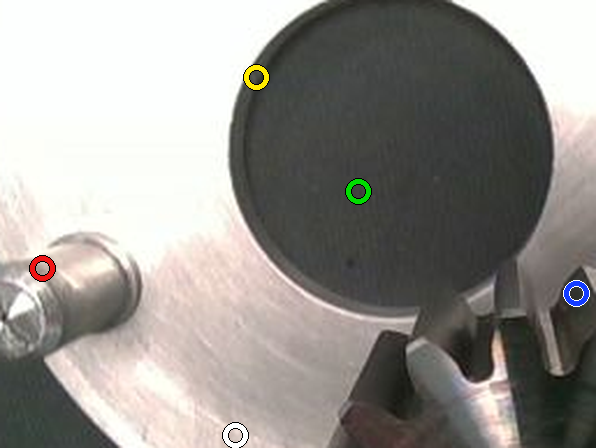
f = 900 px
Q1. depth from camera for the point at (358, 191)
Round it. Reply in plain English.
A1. Close to 0.15 meters.

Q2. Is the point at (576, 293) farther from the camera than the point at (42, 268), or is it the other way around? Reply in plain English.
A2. Probably the point at (42, 268).

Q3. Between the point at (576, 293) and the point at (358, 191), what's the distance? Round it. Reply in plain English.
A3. Looks like 0.06 meters.

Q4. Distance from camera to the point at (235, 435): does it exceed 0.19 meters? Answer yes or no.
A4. No

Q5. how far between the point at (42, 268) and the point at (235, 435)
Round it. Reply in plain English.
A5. That's roughly 0.04 meters.

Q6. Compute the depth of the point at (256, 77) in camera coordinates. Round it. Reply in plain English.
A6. Close to 0.15 meters.

